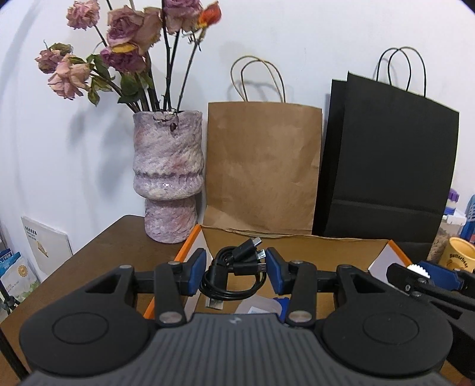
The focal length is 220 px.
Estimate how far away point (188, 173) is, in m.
0.36
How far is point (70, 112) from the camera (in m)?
0.47
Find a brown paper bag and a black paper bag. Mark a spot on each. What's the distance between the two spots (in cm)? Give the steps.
Brown paper bag: at (261, 166), depth ≈ 37.3 cm
Black paper bag: at (389, 160), depth ≈ 28.7 cm
Gap in the image plane ≈ 20.0 cm
Depth gap = 37.3 − 28.7 = 8.6 cm
Straight-line distance = √(gap in the image plane² + depth gap²) = √(20.0² + 8.6²) = 21.8 cm
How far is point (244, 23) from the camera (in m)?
0.34
